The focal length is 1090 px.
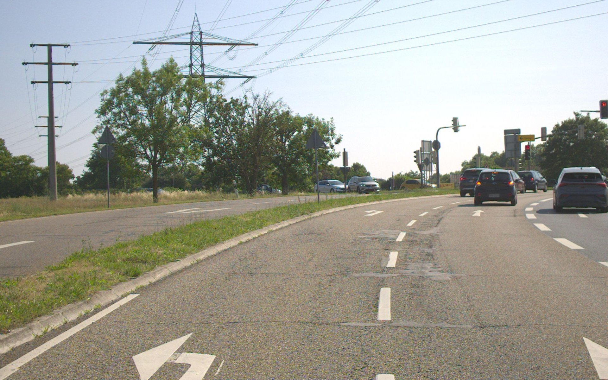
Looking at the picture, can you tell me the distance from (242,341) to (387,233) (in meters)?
15.7

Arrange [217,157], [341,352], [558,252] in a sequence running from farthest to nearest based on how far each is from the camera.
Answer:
[217,157]
[558,252]
[341,352]

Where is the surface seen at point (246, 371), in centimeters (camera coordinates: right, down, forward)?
(-42, 141, 829)

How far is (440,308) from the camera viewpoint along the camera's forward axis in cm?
1208

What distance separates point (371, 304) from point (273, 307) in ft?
3.90

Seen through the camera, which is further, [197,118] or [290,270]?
[197,118]

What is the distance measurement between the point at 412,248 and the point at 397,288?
7.04 metres

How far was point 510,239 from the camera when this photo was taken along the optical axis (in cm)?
2360

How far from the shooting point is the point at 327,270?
54.1ft

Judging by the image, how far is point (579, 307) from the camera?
12124 millimetres

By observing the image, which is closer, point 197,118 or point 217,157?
point 197,118

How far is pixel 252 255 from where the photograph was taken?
62.5 feet

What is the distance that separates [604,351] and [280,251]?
11.1m

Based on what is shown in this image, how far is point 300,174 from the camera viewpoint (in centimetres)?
7072

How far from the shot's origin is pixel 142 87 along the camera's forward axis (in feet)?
173

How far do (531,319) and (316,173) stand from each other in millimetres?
60343

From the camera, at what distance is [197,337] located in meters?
9.90

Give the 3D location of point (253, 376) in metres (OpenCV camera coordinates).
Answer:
(-0.36, 1.39, 8.01)

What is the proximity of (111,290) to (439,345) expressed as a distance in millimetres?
4726

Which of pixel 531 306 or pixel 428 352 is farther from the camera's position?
pixel 531 306

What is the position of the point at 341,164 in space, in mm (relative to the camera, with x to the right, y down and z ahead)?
(2700, -1469, 74622)

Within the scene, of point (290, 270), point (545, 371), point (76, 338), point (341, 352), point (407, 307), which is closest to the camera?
point (545, 371)

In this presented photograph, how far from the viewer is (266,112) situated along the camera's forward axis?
219ft
